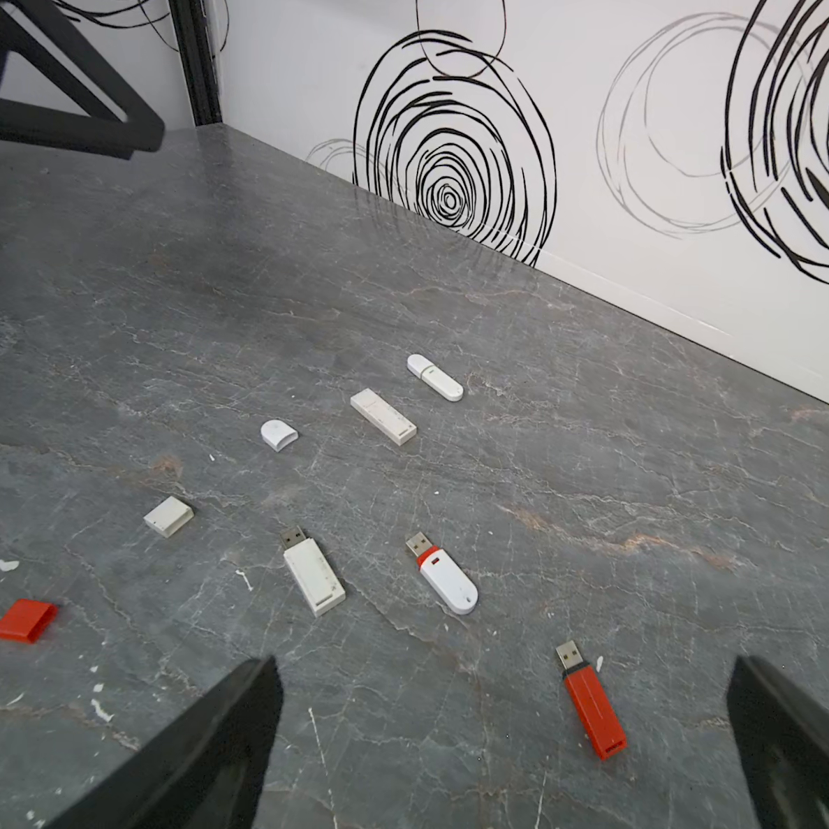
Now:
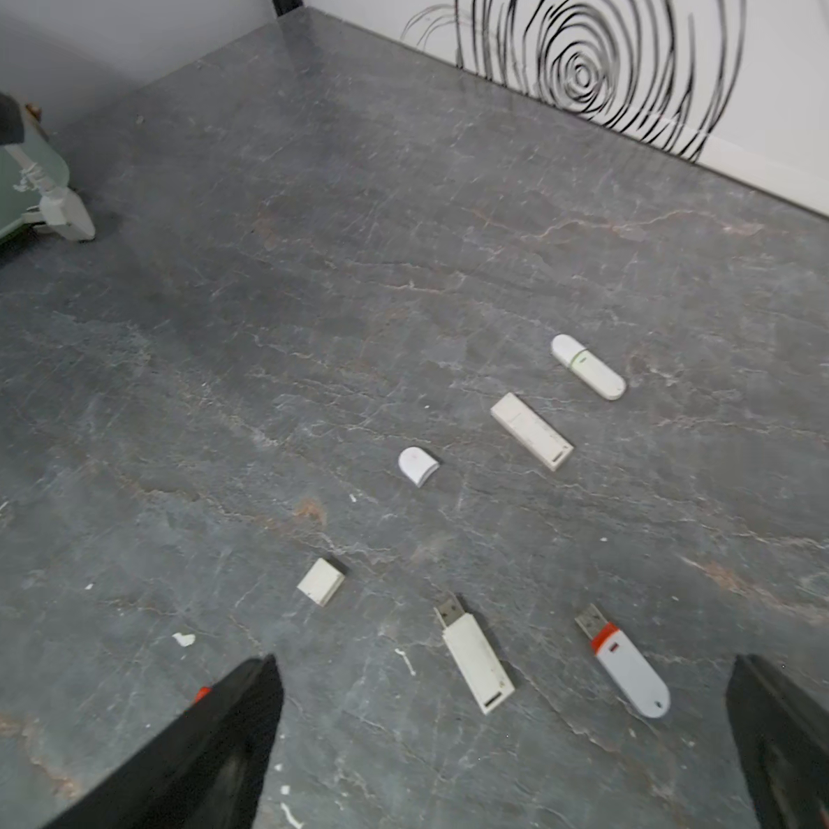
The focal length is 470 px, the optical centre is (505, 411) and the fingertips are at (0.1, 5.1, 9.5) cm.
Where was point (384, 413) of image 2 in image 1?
[252, 398]
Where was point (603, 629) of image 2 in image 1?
[428, 549]
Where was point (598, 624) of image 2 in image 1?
[424, 546]
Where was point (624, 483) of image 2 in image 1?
[457, 456]
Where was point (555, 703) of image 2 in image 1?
[382, 608]
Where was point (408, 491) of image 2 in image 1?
[267, 454]
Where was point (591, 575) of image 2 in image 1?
[423, 516]
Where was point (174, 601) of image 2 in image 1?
[2, 534]
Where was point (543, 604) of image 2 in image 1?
[379, 536]
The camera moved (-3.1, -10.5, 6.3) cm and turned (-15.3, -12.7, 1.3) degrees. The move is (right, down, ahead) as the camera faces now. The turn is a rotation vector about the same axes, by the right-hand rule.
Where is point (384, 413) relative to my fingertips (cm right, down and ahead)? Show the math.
In image 1: (252, 398)
Lens distortion: small
Without the rotation = (252, 398) rotated by (15.3, 12.7, -1.3) degrees = (365, 279)
Parallax in y = 279 − 413 = -134 px
Pixels from centre = 279 − 411 = -132 px
Depth = (focal length × move down − pixels from centre × move ahead) ÷ parallax = (470 × (-10.5) − (-132) × 6.3) ÷ (-134) = (-4935 − (-831.6)) ÷ (-134) = -4103.4 ÷ (-134) = 30.6 cm
Right of the camera = (x − centre x) × depth ÷ focal length = (384 − 505) × 30.6 ÷ 470 = -7.9 cm
Down from the camera = (y − centre y) × depth ÷ focal length = (413 − 411) × 30.6 ÷ 470 = 0.1 cm
Offset = (right, down, depth) − fingertips = (-7.9, 0.1, 30.6) − (0.1, 5.1, 9.5) = (-8.0, -5.0, 21.1) cm
Is that point where the fingertips would close? no
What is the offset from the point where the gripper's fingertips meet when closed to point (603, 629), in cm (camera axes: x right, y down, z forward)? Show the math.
In image 1: (428, 549)
Lens distortion: small
Without the rotation = (428, 549) rotated by (15.3, 12.7, -1.3) degrees = (536, 419)
Parallax in y = 419 − 629 = -210 px
Pixels from centre = 419 − 411 = 8 px
Depth = (focal length × move down − pixels from centre × move ahead) ÷ parallax = (470 × (-10.5) − 8 × 6.3) ÷ (-210) = (-4935 − 50.4) ÷ (-210) = -4985.4 ÷ (-210) = 23.7 cm
Right of the camera ≈ 5.0 cm
Down from the camera ≈ 10.3 cm
Offset = (right, down, depth) − fingertips = (5.0, 10.3, 23.7) − (0.1, 5.1, 9.5) = (4.9, 5.2, 14.2) cm
Is that point where the fingertips would close? no
